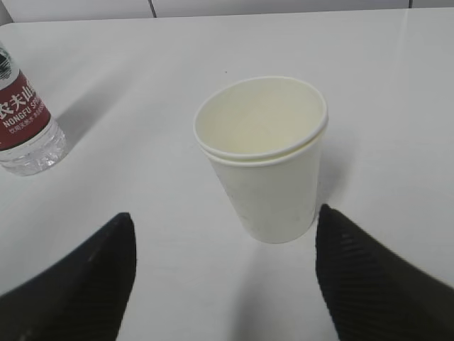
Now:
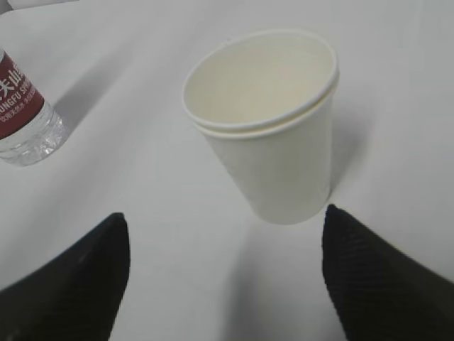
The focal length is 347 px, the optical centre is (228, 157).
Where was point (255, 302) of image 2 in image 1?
[245, 313]
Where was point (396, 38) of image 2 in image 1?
[377, 82]
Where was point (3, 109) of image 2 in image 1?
[13, 122]
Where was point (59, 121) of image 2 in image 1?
[63, 136]
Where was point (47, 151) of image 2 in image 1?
[49, 163]
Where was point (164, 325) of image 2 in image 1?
[159, 332]
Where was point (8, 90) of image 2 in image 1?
[20, 104]
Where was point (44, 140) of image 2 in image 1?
[47, 153]
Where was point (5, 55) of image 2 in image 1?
[20, 72]
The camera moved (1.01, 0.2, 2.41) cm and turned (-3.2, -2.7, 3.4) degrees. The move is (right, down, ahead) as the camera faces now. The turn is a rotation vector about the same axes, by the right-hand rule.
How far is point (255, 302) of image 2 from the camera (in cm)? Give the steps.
Same point in image 1: (245, 313)
Lens distortion: small
Corrected for the turn = (245, 313) rotated by (3.2, 2.7, -3.4) degrees = (269, 289)
Parallax in x = 269 - 255 = 14 px
Pixels from centre = 269 - 228 = 41 px
Depth = (focal length × move right - pixels from centre × move ahead) / parallax = (347 × 1.01 - 41 × 2.41) / 14 = (350.47 - 98.81) / 14 = 251.66 / 14 = 18.0 cm
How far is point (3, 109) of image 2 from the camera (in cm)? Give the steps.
Same point in image 1: (13, 122)
Lens distortion: small
Corrected for the turn = (13, 122) rotated by (3.2, 2.7, -3.4) degrees = (32, 116)
Parallax in x = 32 - 3 = 29 px
Pixels from centre = 32 - 228 = -196 px
Depth = (focal length × move right - pixels from centre × move ahead) / parallax = (347 × 1.01 - (-196) × 2.41) / 29 = (350.47 - (-472.36)) / 29 = 822.83 / 29 = 28.4 cm
